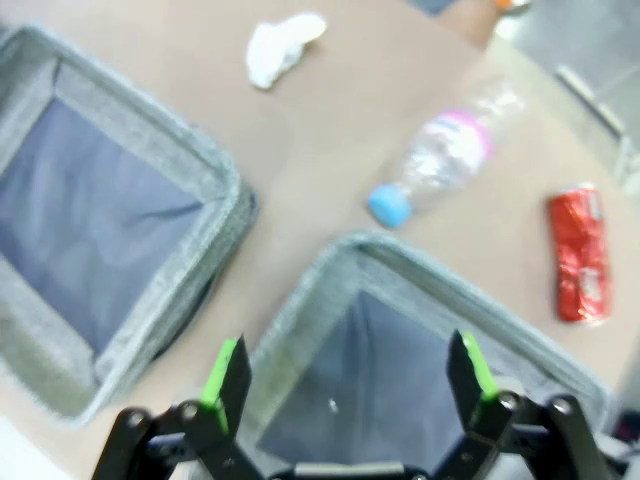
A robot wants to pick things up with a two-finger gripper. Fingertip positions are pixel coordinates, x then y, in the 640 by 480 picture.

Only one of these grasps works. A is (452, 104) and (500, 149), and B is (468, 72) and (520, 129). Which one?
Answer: A

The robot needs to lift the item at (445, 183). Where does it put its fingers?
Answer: [[419, 114], [480, 180]]

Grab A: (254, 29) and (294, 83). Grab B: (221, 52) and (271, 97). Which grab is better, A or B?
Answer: A

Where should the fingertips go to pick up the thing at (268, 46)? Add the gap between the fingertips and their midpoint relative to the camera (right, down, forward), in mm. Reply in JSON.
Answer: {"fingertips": [[251, 30], [302, 72]], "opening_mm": 67, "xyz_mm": [-37, -175, 289]}

